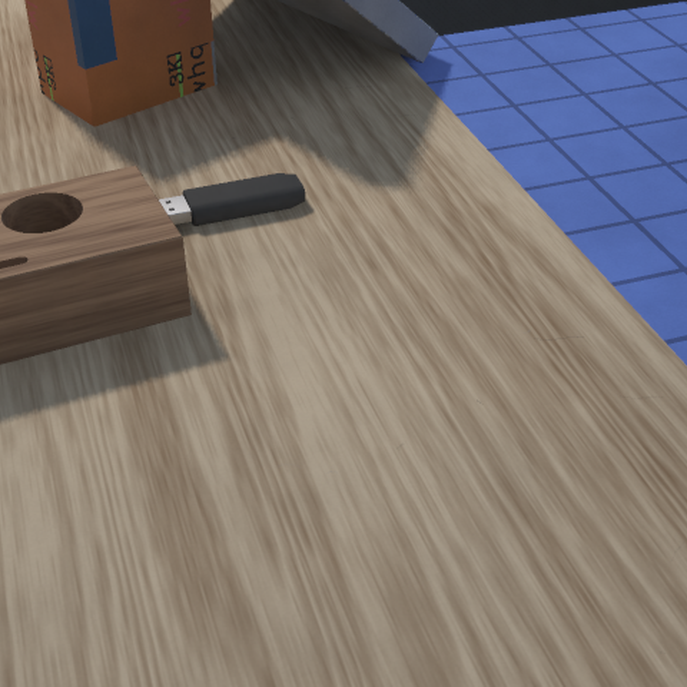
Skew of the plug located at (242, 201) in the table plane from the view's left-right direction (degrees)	20°
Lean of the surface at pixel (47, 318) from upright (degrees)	0°
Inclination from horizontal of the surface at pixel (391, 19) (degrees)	90°
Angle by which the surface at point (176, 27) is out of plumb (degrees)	0°
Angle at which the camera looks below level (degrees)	37°
